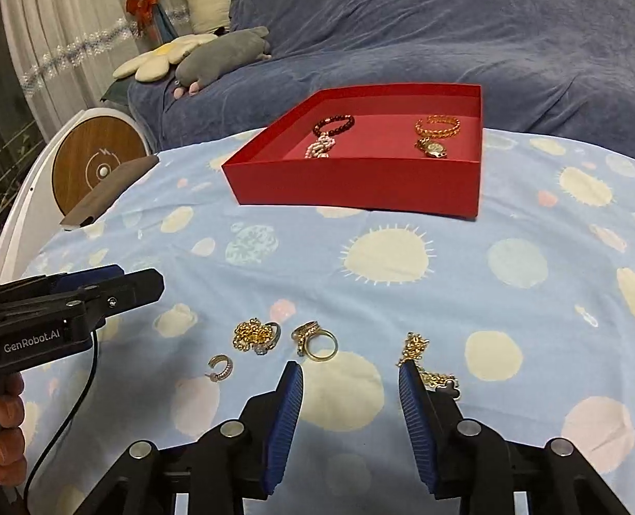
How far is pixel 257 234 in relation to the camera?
0.282 m

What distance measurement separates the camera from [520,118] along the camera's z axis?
1.993ft

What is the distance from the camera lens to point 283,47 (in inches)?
47.11

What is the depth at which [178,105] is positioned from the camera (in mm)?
1079

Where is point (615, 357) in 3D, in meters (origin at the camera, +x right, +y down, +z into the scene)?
(0.174, 0.055, 0.118)

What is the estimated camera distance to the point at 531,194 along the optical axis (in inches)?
9.18

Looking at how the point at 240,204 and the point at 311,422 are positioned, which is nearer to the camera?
the point at 311,422

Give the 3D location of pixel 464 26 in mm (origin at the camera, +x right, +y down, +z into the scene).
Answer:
(471, -817, 797)

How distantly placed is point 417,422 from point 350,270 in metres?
0.147

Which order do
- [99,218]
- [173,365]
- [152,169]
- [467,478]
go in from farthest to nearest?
[152,169], [99,218], [173,365], [467,478]

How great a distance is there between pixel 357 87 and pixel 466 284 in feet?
1.151

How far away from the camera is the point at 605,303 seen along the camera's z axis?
144 millimetres

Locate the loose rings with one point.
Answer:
(315, 340)

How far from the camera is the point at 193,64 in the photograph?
103.2 centimetres

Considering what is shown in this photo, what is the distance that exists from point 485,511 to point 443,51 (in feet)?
3.218

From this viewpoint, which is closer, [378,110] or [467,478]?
[467,478]

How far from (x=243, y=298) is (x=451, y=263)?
0.496 ft

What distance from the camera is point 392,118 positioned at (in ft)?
1.348

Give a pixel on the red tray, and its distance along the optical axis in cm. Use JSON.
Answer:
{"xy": [359, 183], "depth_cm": 25.2}
